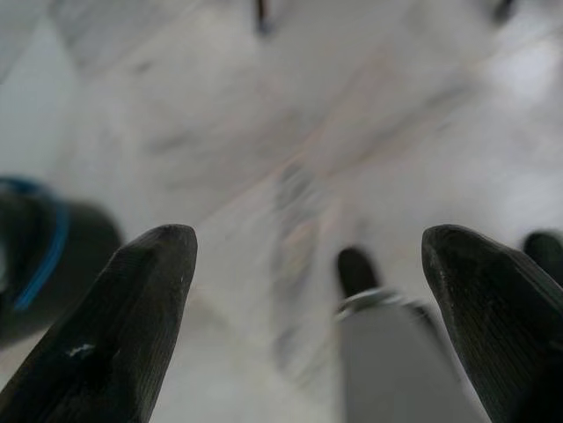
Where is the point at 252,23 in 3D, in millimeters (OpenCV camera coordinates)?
(-68, -398, 755)

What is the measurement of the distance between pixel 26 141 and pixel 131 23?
37.6cm

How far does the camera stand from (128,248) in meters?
0.077

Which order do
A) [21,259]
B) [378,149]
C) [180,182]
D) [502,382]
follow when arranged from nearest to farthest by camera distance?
1. [502,382]
2. [21,259]
3. [378,149]
4. [180,182]

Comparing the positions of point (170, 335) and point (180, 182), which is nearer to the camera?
point (170, 335)

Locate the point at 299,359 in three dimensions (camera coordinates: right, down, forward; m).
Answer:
(0.027, 0.272, 0.658)

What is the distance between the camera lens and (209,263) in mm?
704

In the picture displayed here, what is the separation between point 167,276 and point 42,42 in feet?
3.355

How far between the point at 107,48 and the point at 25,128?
0.277 metres

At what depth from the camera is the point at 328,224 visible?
0.647m

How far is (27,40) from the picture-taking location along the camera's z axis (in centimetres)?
84.5

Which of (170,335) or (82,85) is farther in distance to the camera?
(82,85)

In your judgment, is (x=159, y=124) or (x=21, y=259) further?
(x=159, y=124)

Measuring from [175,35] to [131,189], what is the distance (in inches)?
14.11

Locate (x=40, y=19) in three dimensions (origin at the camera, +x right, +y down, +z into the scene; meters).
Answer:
(-0.576, -0.451, 0.839)

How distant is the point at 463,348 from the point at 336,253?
56.6cm

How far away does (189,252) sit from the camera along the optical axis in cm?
10.0

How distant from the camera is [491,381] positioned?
7.1 centimetres

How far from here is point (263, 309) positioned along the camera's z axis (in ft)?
2.206

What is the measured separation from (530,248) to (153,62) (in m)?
0.835

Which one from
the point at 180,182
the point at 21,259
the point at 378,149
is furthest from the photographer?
the point at 180,182

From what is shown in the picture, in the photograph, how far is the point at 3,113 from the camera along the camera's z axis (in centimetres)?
85.8

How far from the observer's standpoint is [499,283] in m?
0.067
